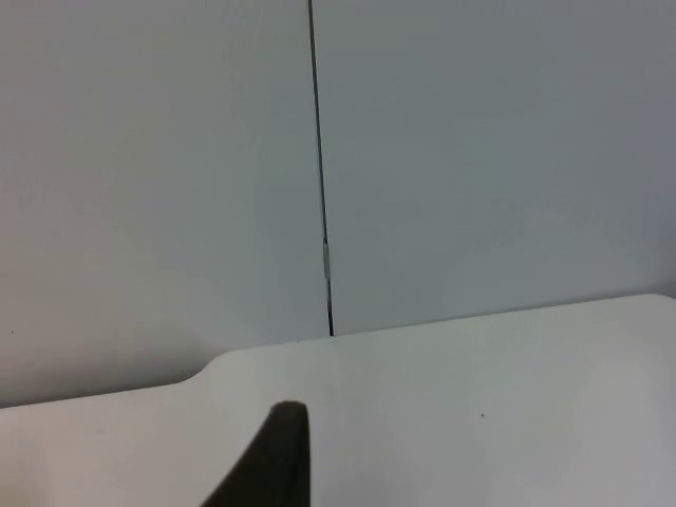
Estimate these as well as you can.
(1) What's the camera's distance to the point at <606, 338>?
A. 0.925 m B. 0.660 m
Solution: B
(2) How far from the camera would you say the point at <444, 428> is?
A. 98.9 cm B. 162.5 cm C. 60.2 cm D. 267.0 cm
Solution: C
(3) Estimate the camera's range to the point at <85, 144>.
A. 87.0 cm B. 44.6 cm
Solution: B
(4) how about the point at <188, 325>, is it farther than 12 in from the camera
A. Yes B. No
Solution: A
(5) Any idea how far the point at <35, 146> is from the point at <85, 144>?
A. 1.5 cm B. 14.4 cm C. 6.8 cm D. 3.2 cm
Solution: D
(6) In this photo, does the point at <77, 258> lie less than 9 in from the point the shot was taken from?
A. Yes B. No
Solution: B
